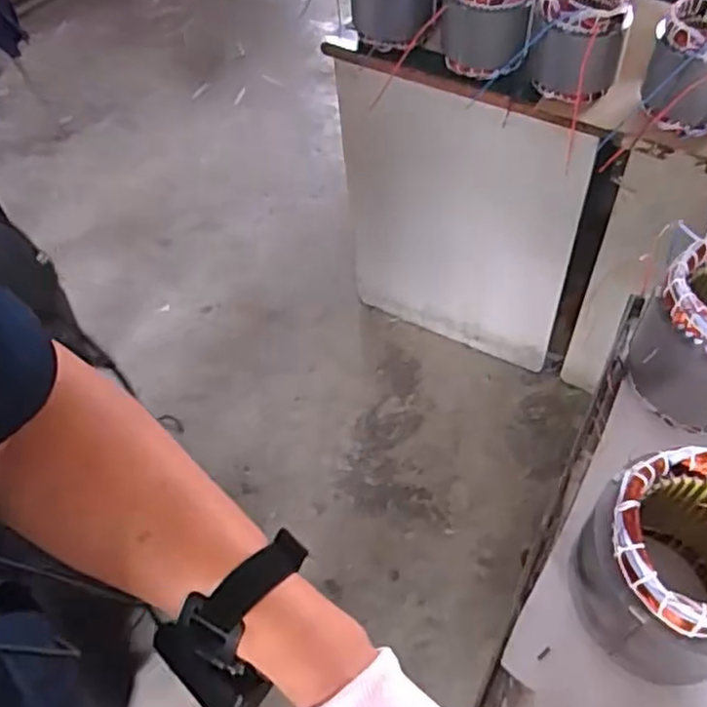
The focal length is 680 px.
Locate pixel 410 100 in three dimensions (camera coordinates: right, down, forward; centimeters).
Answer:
(11.7, -51.1, 135.1)

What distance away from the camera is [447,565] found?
4.957ft

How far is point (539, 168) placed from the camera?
51.16 inches

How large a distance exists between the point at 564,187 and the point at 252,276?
1039 millimetres

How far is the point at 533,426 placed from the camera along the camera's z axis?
167.4 cm

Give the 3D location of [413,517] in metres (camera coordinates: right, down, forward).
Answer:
(0.144, 0.378, 1.573)

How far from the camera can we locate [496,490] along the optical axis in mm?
1565

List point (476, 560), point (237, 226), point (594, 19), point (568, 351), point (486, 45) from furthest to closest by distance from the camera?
1. point (237, 226)
2. point (568, 351)
3. point (476, 560)
4. point (486, 45)
5. point (594, 19)

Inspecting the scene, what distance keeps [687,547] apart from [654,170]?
30.36 inches

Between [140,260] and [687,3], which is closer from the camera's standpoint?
[687,3]

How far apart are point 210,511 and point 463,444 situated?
132.5 centimetres

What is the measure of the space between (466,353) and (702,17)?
3.242ft

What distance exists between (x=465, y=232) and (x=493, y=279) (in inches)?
5.47

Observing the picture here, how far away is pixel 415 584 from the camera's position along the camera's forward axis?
1.505 m

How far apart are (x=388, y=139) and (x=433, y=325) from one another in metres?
0.552

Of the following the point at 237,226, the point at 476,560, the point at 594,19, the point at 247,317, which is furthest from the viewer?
the point at 237,226

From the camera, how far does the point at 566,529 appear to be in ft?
2.106

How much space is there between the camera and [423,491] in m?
1.593

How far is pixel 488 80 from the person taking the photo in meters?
1.223

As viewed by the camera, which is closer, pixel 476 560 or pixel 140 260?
pixel 476 560

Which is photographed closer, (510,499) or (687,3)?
(687,3)

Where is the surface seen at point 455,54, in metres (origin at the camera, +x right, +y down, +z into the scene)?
(0.193, -0.560, 1.239)

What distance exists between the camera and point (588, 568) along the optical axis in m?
0.550
